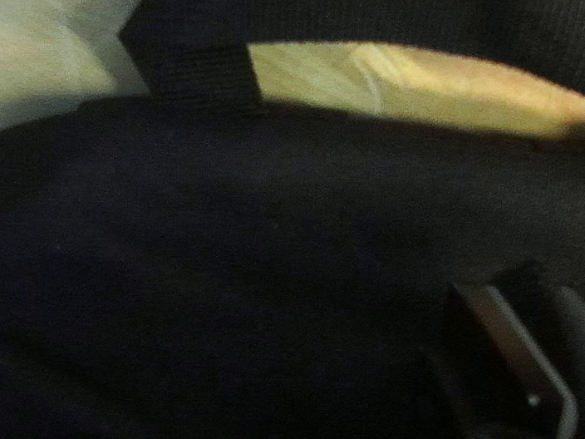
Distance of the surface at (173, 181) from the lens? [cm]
~17.7 centimetres
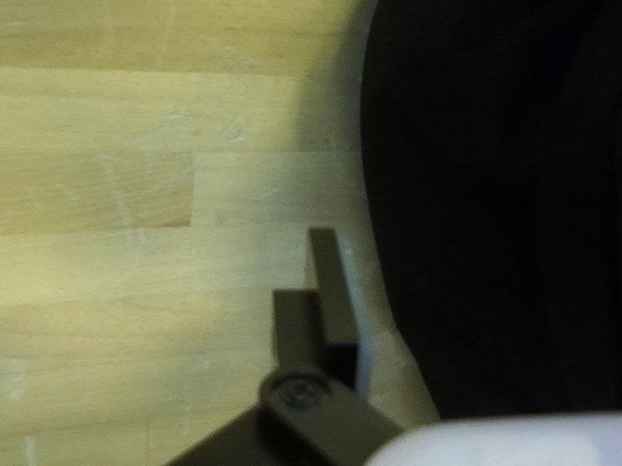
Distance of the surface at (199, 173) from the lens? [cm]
~25.9 centimetres
